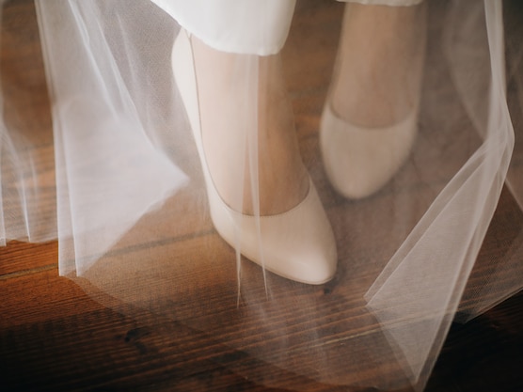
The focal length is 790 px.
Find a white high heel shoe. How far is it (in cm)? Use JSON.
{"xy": [272, 233], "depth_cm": 57.6}
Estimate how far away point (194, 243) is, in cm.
58.6
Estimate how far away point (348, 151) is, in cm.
57.8
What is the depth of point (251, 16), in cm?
45.6
